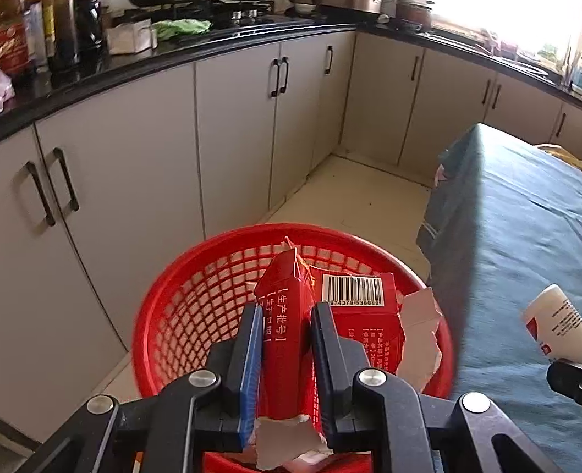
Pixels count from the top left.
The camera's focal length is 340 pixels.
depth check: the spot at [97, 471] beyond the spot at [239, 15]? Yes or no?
No
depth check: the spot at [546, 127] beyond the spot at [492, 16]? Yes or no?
No
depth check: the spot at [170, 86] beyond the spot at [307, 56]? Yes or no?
No
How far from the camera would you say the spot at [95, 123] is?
Around 0.503 metres.
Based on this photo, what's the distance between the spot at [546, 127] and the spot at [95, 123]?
Close to 1.762 metres.
